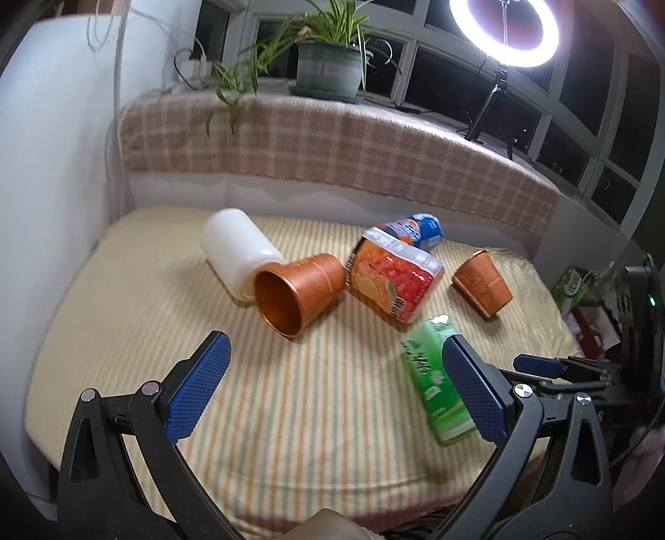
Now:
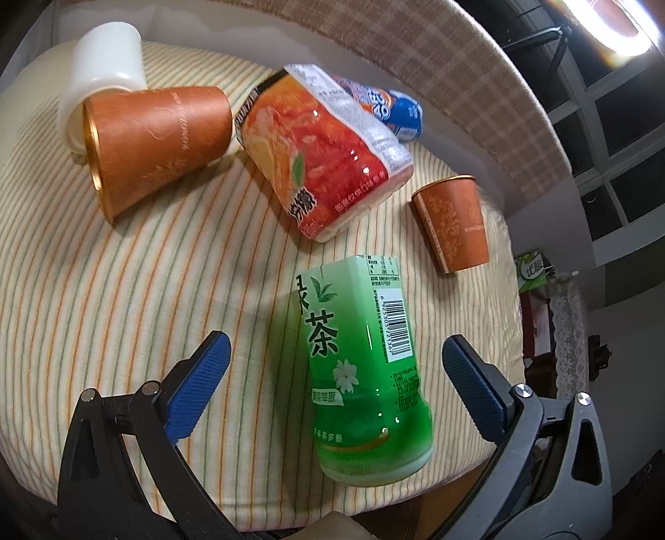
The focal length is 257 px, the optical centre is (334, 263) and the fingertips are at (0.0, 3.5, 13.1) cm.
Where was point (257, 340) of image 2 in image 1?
[392, 380]
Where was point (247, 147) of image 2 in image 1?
[354, 283]
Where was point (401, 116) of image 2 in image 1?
[427, 231]
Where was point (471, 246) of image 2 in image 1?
[497, 293]
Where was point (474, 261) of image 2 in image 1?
[502, 301]
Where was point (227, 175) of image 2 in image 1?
[345, 301]
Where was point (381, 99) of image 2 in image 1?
[412, 227]
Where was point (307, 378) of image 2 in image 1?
[420, 388]
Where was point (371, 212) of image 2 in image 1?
[430, 299]
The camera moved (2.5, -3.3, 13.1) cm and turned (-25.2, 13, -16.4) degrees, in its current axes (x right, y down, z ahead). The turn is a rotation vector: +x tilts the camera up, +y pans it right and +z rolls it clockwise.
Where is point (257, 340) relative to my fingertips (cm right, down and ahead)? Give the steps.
In image 1: (392, 380)
Lens distortion: too large to triangulate
Estimated depth ≈ 13.6 cm
Right of the camera ≈ -4.3 cm
Down from the camera ≈ 4.3 cm
Offset = (right, down, depth) − fingertips = (-4.3, 4.3, 13.6) − (0.0, 3.5, 13.1) = (-4.3, 0.8, 0.5) cm
If I closed now, would that point be between the fingertips? maybe
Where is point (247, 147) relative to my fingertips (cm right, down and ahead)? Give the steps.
In image 1: (354, 283)
Lens distortion: too large to triangulate
Estimated depth ≈ 14.2 cm
Right of the camera ≈ -5.4 cm
Down from the camera ≈ -7.3 cm
Offset = (right, down, depth) − fingertips = (-5.4, -7.3, 14.2) − (0.0, 3.5, 13.1) = (-5.4, -10.8, 1.1) cm
If I closed now, would that point be between the fingertips? no
